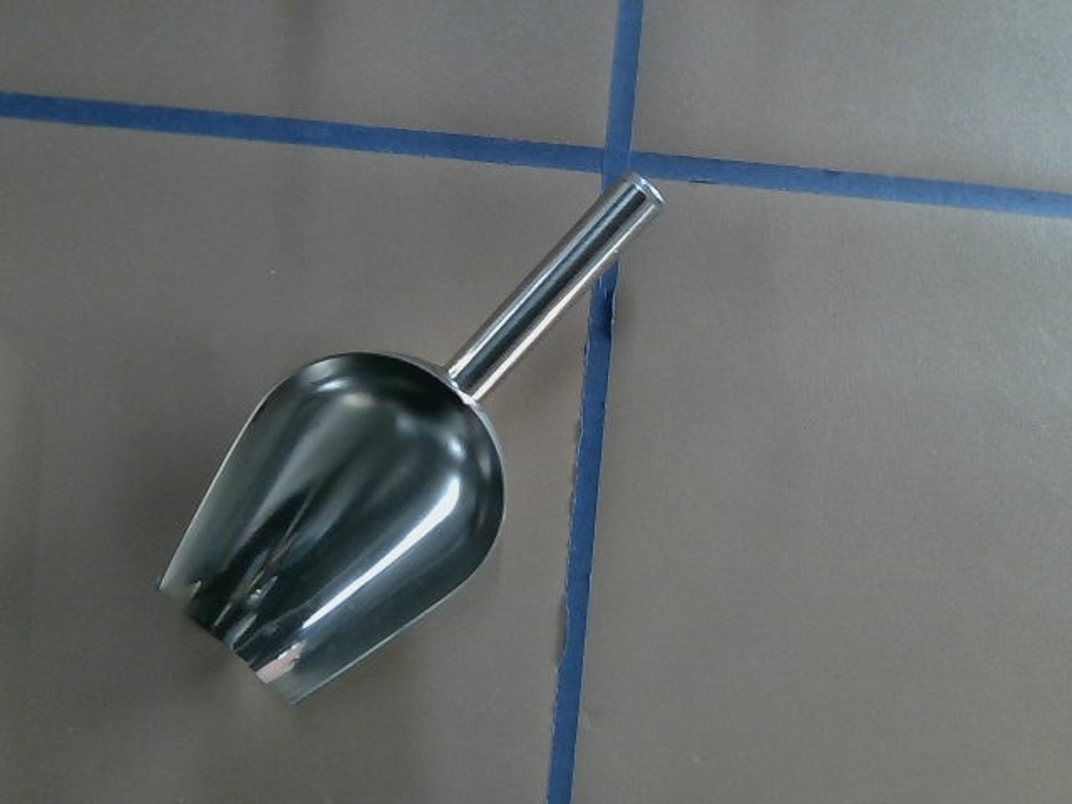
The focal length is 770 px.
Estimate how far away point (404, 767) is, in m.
0.319
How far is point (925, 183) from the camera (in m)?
0.318
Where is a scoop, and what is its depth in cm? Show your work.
Position in the image: (355, 501)
Edge pixels: (217, 637), (658, 195)
Size in the image = √((658 - 217)² + (637 - 195)²) = 624 px
True size ≈ 23.5 cm
Distance from the camera = focal length × true size / size in the image = 770 × 23.5 / 624 = 29.0 cm
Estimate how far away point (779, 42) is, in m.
0.314
